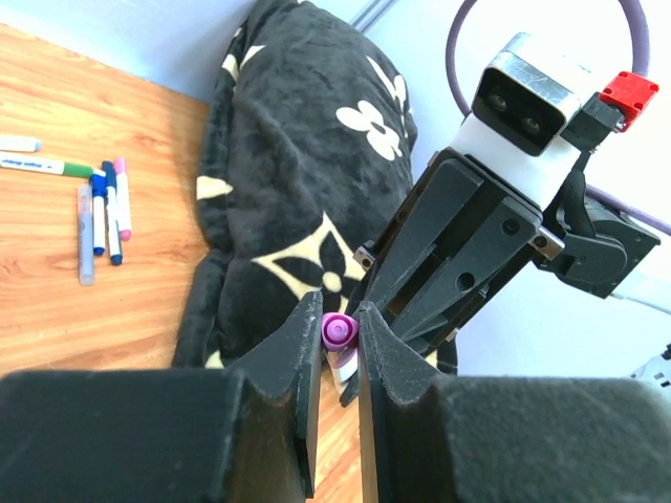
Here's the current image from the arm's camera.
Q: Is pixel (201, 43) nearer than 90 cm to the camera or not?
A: Yep
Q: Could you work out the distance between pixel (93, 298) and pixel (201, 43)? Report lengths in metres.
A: 0.520 m
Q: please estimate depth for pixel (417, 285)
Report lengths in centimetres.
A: 20.4 cm
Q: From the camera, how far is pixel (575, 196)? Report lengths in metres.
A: 0.264 m
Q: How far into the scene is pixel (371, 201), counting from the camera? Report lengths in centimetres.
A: 50.1 cm
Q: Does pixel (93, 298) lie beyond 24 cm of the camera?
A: Yep
